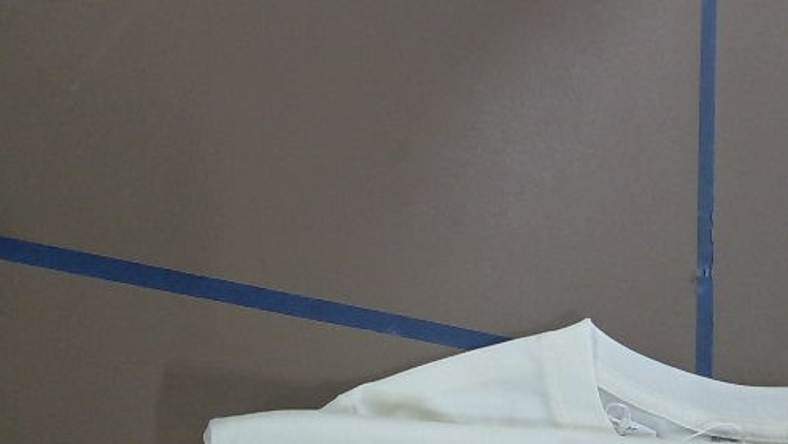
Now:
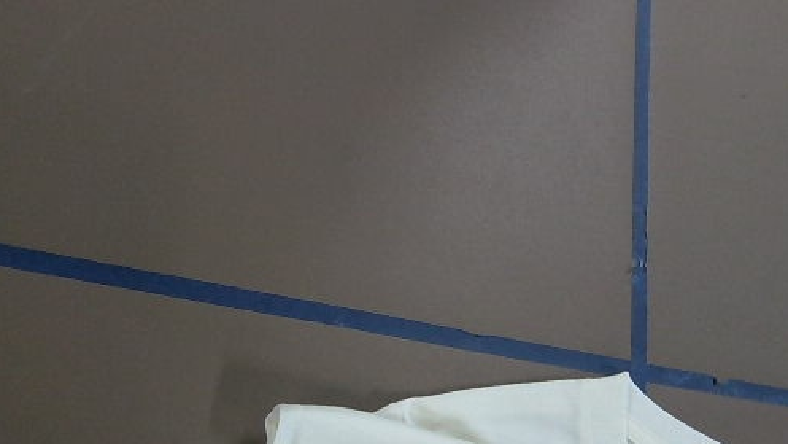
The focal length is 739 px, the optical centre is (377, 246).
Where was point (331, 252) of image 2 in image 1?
[383, 256]
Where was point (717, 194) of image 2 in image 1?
[786, 200]
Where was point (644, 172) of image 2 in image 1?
[709, 176]
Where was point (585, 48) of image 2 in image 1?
[648, 45]
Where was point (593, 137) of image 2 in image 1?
[656, 139]
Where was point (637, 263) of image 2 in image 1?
[703, 272]
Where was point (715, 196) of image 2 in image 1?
[785, 202]
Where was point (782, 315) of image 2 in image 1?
out of view
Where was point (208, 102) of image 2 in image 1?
[259, 100]
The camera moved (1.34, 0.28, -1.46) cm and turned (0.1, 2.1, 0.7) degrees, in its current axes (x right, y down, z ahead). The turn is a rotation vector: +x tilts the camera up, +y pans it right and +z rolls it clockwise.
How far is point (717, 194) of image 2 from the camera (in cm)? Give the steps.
Match in image 1: (786, 200)
Lens distortion: small
Corrected for the turn = (786, 200) rotated by (-0.1, -2.1, -0.7) degrees = (751, 197)
Parallax in x = 751 - 717 = 34 px
Pixels from centre = 751 - 377 = 374 px
Depth = (focal length * move right - pixels from centre * move ahead) / parallax = (739 * 1.34 - 374 * (-1.46)) / 34 = (990.26 - (-546.04)) / 34 = 1536.3 / 34 = 45.2 cm
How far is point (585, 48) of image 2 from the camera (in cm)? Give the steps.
Match in image 1: (648, 45)
Lens distortion: small
Corrected for the turn = (648, 45) rotated by (-0.1, -2.1, -0.7) degrees = (615, 46)
Parallax in x = 615 - 585 = 30 px
Pixels from centre = 615 - 377 = 238 px
Depth = (focal length * move right - pixels from centre * move ahead) / parallax = (739 * 1.34 - 238 * (-1.46)) / 30 = (990.26 - (-347.48)) / 30 = 1337.74 / 30 = 44.6 cm
